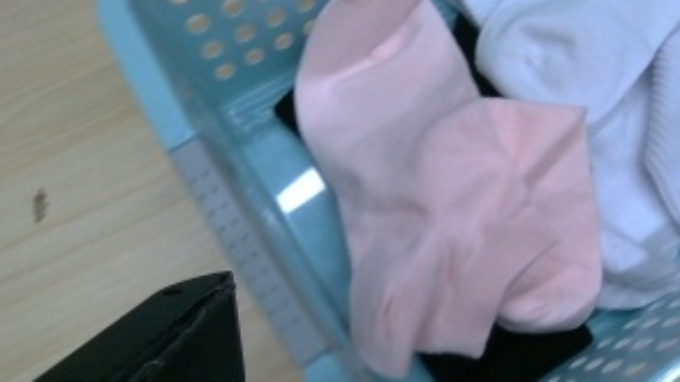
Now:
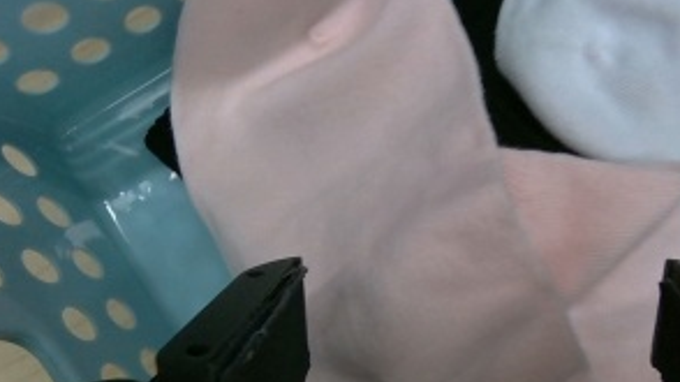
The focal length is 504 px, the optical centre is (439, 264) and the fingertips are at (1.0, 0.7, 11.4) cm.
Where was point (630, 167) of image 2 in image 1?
[549, 105]
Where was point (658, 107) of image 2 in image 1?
[567, 86]
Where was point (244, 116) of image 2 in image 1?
[334, 93]
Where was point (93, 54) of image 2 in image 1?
[254, 59]
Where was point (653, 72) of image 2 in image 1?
[562, 67]
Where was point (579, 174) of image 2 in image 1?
[522, 107]
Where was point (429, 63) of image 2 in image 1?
[438, 63]
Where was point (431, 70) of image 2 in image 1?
[440, 66]
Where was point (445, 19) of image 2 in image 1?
[446, 41]
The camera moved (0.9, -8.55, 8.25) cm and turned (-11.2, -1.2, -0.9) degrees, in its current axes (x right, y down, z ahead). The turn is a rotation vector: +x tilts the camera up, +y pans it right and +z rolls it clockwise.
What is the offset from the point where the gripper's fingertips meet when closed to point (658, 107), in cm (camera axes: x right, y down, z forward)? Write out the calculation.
Same point in image 1: (567, 86)
Lens distortion: small
Without the rotation = (567, 86) rotated by (11.2, 1.2, 0.9) degrees = (595, -34)
Parallax in y = -34 - 107 = -141 px
Pixels from centre = -34 - 264 = -298 px
Depth = (focal length · move down - pixels from centre · move ahead) / parallax = (504 · (-8.55) - (-298) · 8.25) / (-141) = (-4309.2 - (-2458.5)) / (-141) = -1850.7 / (-141) = 13.1 cm
Right of the camera = (x - centre x) · depth / focal length = (658 - 439) · 13.1 / 504 = 5.7 cm
Down from the camera = (y - centre y) · depth / focal length = (107 - 264) · 13.1 / 504 = -4.1 cm
Offset = (right, down, depth) - fingertips = (5.7, -4.1, 13.1) - (1.0, 0.7, 11.4) = (4.7, -4.8, 1.7) cm
Would closing now pinch that exact spot? no
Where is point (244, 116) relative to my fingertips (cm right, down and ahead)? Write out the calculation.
Same point in image 1: (334, 93)
Lens distortion: small
Without the rotation = (334, 93) rotated by (11.2, 1.2, 0.9) degrees = (340, -27)
Parallax in y = -27 - 116 = -143 px
Pixels from centre = -27 - 264 = -291 px
Depth = (focal length · move down - pixels from centre · move ahead) / parallax = (504 · (-8.55) - (-291) · 8.25) / (-143) = (-4309.2 - (-2400.75)) / (-143) = -1908.45 / (-143) = 13.3 cm
Right of the camera = (x - centre x) · depth / focal length = (244 - 439) · 13.3 / 504 = -5.1 cm
Down from the camera = (y - centre y) · depth / focal length = (116 - 264) · 13.3 / 504 = -3.9 cm
Offset = (right, down, depth) - fingertips = (-5.1, -3.9, 13.3) - (1.0, 0.7, 11.4) = (-6.1, -4.6, 1.9) cm
Would closing now pinch that exact spot? no
